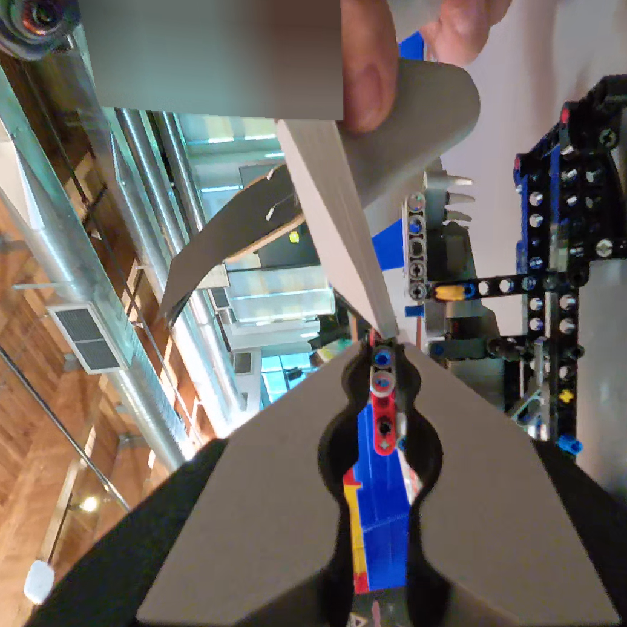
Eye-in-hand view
Prompt: Find the distance between the spot at pixel (x=344, y=574) and the camera. In millimetres, please.
Response: 69 mm

Prompt: I'd like the distance from the camera to the spot at pixel (x=592, y=523). In millimetres, please.
Response: 68 mm

Prompt: What's the depth of the spot at pixel (x=71, y=589) in this frame (millimetres)?
Response: 68 mm

Prompt: What distance separates the spot at pixel (x=90, y=304) from the camera (millimetres)?
Response: 3952 mm

Prompt: How far is the spot at pixel (x=366, y=234) from me, looking through this camera (millimetres)?
Response: 142 mm

Prompt: Range to the spot at pixel (x=560, y=241) (millimetres)?
Response: 156 mm

Prompt: Compute the norm of the vector from the spot at pixel (x=71, y=589) to the spot at pixel (x=570, y=178). In millimetres, please.
Response: 170 mm

